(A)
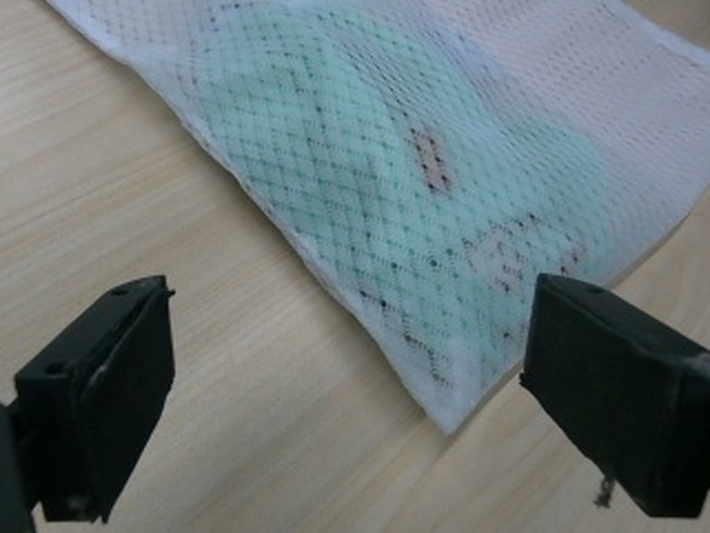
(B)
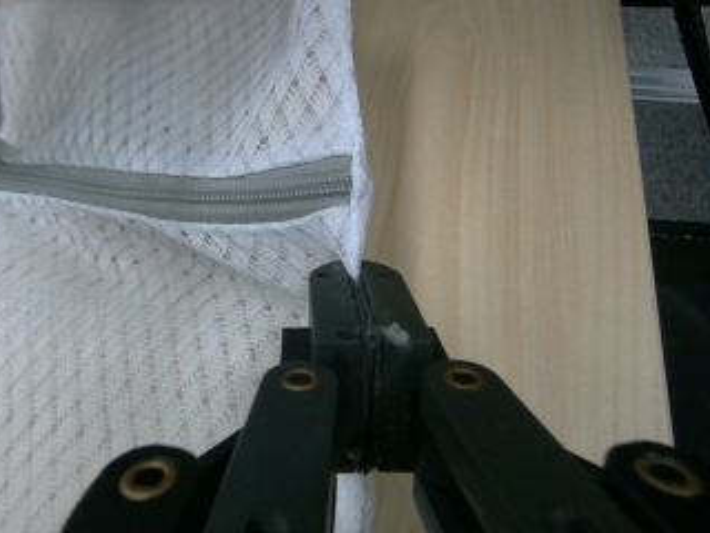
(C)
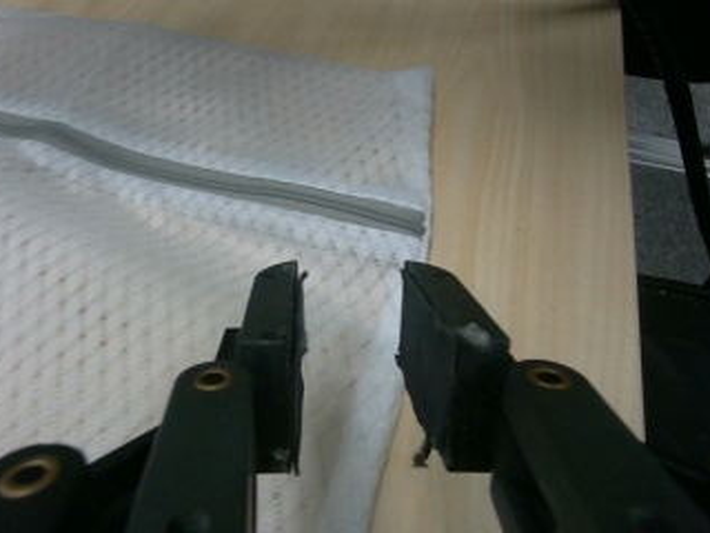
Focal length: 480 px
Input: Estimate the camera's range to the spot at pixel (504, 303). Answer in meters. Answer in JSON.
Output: {"result_m": 0.16}
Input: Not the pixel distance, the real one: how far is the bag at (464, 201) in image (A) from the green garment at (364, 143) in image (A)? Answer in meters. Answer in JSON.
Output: {"result_m": 0.04}
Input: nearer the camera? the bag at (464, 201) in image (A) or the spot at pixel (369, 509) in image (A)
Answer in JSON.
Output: {"result": "spot at pixel (369, 509) in image (A)"}
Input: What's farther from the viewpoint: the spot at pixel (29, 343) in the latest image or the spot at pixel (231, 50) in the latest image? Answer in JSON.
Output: {"result": "spot at pixel (231, 50) in the latest image"}
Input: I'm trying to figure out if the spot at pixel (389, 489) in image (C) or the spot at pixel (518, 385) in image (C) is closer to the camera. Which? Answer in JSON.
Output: {"result": "spot at pixel (518, 385) in image (C)"}
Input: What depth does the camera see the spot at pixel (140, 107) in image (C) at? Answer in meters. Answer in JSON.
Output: {"result_m": 0.19}
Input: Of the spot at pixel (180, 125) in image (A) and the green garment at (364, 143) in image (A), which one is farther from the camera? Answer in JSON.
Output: {"result": "spot at pixel (180, 125) in image (A)"}
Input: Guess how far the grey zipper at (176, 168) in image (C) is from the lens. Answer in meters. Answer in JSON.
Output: {"result_m": 0.18}
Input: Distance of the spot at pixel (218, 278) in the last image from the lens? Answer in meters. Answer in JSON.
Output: {"result_m": 0.16}
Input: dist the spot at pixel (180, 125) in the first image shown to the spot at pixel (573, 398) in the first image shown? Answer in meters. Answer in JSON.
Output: {"result_m": 0.18}
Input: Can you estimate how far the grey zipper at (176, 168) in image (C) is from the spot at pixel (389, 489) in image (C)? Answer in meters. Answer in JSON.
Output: {"result_m": 0.13}
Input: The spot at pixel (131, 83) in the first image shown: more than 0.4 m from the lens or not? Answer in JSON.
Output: {"result": false}
